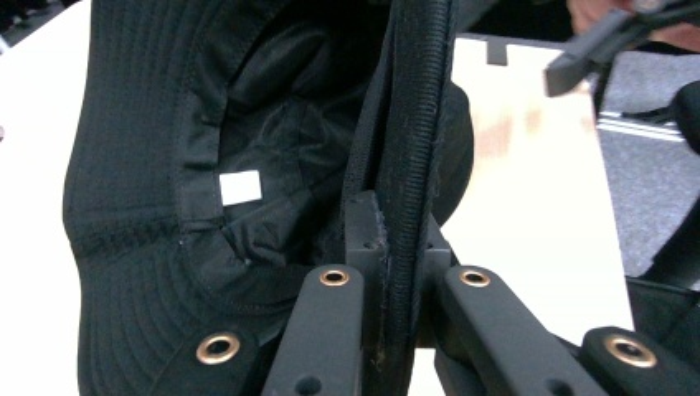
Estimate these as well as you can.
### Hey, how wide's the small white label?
Around 0.027 m across.

